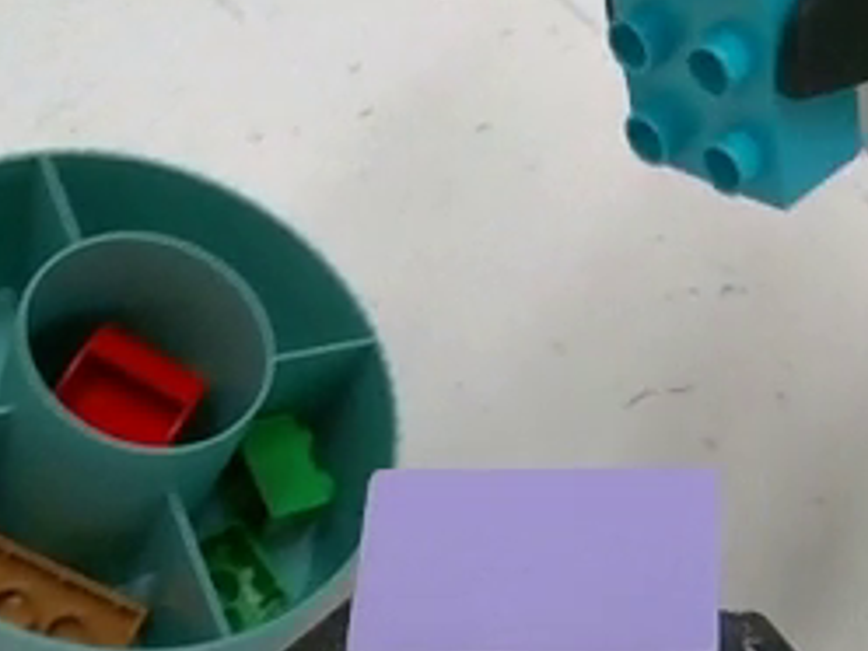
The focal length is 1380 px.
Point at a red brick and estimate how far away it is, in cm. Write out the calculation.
Position in the image: (127, 379)
Edges: (70, 354), (190, 426)
Span in the image = √((190 − 70)² + (426 − 354)²) = 140 px
True span ≈ 3.6 cm
Distance = focal length × true span ÷ span in the image = 1380 × 3.6 ÷ 140 = 35.5 cm
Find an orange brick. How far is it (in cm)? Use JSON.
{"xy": [22, 575], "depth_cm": 37.5}
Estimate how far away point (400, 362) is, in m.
0.520
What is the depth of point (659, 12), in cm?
19.8
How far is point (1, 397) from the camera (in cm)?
34.6
